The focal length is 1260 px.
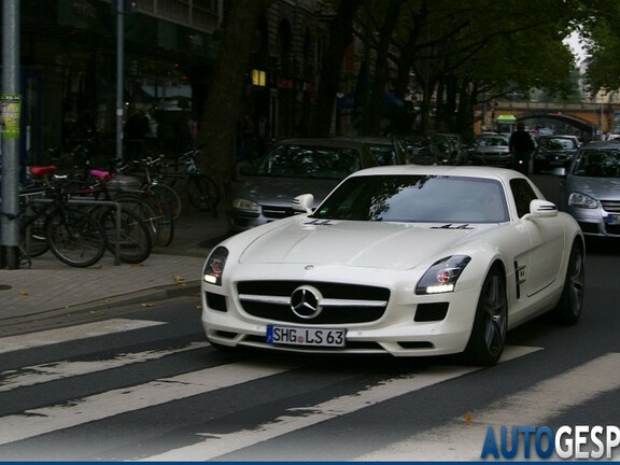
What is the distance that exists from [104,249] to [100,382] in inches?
233

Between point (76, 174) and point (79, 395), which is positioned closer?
point (79, 395)

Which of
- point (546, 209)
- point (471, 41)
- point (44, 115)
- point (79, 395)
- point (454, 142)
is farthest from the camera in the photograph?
point (471, 41)

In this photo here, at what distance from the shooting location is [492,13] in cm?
4797

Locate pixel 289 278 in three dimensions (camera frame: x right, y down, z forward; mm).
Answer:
(-139, 304, 8407)

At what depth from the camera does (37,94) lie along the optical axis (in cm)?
1647

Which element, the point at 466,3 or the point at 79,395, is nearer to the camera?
the point at 79,395

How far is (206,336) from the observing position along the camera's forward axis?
31.8 ft

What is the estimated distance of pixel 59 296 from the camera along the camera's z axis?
1217 centimetres

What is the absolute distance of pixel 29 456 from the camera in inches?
244

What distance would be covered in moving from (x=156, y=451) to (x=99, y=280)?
710 centimetres

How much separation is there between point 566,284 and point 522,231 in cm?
127

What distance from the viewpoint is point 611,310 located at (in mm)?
12079

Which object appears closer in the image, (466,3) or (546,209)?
(546,209)

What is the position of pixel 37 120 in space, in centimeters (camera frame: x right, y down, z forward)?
(-360, -148, 1671)

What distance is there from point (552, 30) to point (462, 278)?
140ft

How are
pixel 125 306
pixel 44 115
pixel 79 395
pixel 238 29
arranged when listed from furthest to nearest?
pixel 44 115
pixel 238 29
pixel 125 306
pixel 79 395

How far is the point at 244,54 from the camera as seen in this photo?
70.0ft

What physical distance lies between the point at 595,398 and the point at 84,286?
648 centimetres

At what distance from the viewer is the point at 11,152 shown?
1349 centimetres

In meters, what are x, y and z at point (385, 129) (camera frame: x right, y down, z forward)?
(2.84, -3.84, 47.27)

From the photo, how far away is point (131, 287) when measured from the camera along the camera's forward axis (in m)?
12.8

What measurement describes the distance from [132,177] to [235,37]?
4858mm
